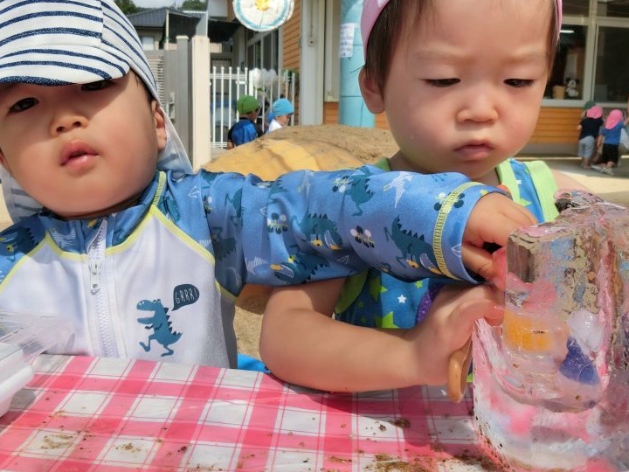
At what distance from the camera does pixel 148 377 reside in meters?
1.02

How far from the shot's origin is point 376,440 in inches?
33.7

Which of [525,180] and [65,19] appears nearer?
[65,19]

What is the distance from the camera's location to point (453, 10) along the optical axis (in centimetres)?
112

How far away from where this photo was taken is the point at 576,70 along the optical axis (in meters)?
13.5

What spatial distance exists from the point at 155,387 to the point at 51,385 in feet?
0.53

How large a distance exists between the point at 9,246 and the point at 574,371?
3.74 feet

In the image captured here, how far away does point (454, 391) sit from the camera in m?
0.87

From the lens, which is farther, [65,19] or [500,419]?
[65,19]

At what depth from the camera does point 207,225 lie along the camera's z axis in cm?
139

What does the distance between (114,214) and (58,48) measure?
361 mm

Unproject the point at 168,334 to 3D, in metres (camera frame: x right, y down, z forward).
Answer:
(-0.31, 0.21, 1.37)

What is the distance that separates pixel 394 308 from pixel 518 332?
1.89 feet

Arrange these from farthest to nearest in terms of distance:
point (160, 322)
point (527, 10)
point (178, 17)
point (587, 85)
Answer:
point (178, 17) → point (587, 85) → point (160, 322) → point (527, 10)

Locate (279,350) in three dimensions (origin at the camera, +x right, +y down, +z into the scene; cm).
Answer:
(-6, 18, 105)

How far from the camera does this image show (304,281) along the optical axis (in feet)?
3.84

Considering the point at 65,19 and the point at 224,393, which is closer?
the point at 224,393

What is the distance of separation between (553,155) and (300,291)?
44.0ft

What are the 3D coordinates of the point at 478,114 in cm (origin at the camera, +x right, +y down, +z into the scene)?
(28, -21, 114)

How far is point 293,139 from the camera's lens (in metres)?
4.00

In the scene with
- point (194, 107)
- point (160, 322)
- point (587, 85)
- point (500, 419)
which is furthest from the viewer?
point (587, 85)

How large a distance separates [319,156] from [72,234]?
86.7 inches

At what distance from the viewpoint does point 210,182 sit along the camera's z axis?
141 cm
